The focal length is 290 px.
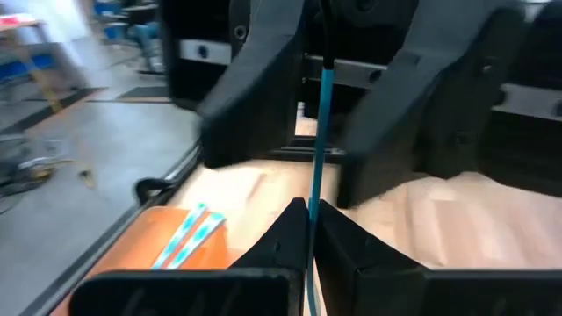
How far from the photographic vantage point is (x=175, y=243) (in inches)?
14.04

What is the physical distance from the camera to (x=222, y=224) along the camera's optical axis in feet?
1.195

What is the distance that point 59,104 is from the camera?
3.754 metres

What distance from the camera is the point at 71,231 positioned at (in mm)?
1777

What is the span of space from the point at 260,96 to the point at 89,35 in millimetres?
5867

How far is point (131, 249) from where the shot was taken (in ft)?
1.233

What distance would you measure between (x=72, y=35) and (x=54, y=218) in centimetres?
385.0

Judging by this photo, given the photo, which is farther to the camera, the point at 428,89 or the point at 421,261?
the point at 421,261

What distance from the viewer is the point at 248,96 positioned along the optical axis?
7.4 centimetres

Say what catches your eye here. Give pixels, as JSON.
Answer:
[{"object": "teal spoon", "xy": [317, 158]}]

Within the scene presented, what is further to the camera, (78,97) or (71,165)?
(78,97)

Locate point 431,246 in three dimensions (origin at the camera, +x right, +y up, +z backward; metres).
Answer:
(0.198, -0.114, -0.377)

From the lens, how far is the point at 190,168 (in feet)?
1.913

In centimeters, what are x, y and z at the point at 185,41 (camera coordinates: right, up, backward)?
(-4.6, 5.7, -13.4)

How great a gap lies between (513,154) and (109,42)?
5941mm

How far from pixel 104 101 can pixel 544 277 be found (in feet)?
14.712

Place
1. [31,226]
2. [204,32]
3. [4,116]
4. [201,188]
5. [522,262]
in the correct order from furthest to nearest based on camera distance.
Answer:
[4,116] > [31,226] > [201,188] > [522,262] > [204,32]

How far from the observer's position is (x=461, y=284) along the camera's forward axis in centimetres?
3.5
